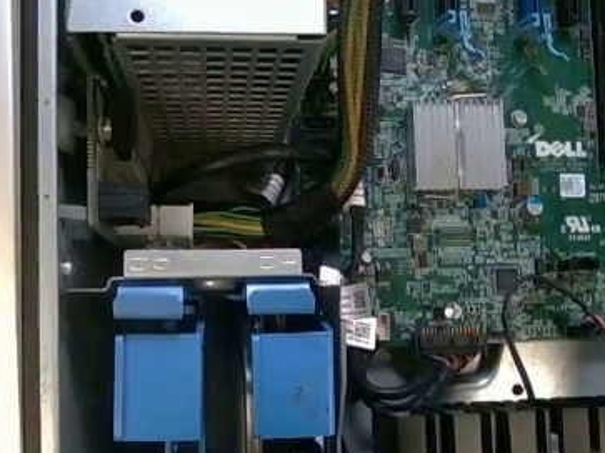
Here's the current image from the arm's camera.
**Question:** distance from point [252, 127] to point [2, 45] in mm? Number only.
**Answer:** 160

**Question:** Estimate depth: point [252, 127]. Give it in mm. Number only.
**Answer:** 237

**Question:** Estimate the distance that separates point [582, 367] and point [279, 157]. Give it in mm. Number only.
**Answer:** 202

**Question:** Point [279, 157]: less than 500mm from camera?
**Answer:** Yes

